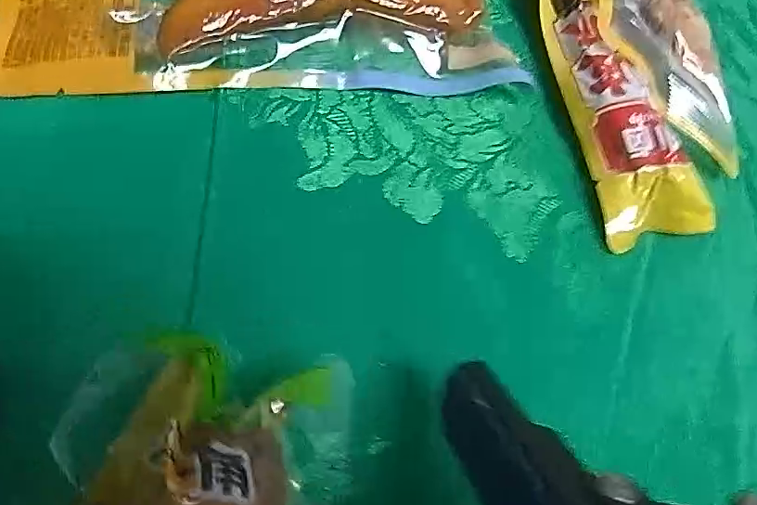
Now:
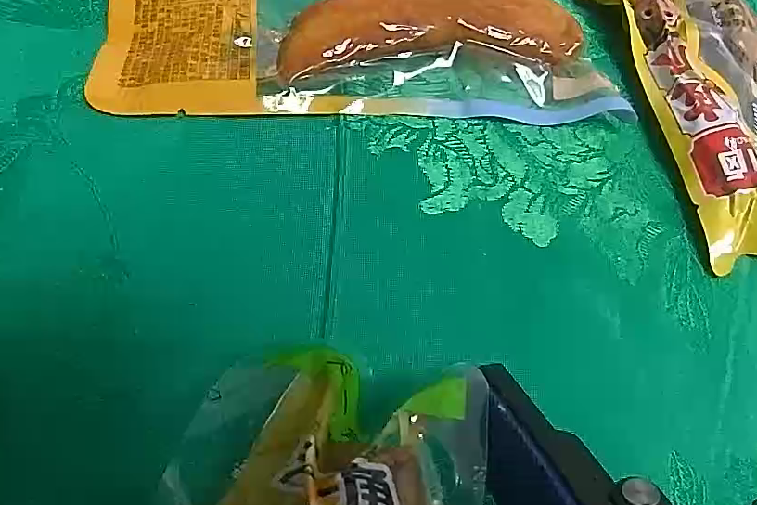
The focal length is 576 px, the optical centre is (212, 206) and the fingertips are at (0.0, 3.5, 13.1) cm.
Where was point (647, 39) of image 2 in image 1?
[558, 6]
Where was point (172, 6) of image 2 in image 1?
out of view
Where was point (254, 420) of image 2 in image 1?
[127, 401]
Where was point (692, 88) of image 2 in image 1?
[600, 61]
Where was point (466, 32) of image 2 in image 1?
[356, 1]
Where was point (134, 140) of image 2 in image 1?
[14, 122]
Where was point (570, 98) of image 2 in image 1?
[467, 68]
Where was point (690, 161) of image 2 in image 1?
[593, 135]
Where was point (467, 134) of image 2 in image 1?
[352, 106]
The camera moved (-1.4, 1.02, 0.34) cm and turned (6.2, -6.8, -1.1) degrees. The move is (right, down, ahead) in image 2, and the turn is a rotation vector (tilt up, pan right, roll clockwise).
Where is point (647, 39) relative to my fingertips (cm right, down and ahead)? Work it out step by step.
In image 1: (558, 6)
Lens distortion: too large to triangulate
Estimated depth ≈ 17.0 cm
Right of the camera ≈ 17.0 cm
Down from the camera ≈ -6.5 cm
Offset = (right, down, depth) − fingertips = (17.0, -6.5, 17.0) − (0.0, 3.5, 13.1) = (17.0, -10.0, 3.9) cm
Between the fingers? no
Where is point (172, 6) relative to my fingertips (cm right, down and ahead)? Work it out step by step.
In image 1: out of view, so can't triangulate
Estimated depth ≈ 17.4 cm
Right of the camera ≈ -1.3 cm
Down from the camera ≈ -6.3 cm
Offset = (right, down, depth) − fingertips = (-1.3, -6.3, 17.4) − (0.0, 3.5, 13.1) = (-1.3, -9.8, 4.3) cm
Between the fingers? no
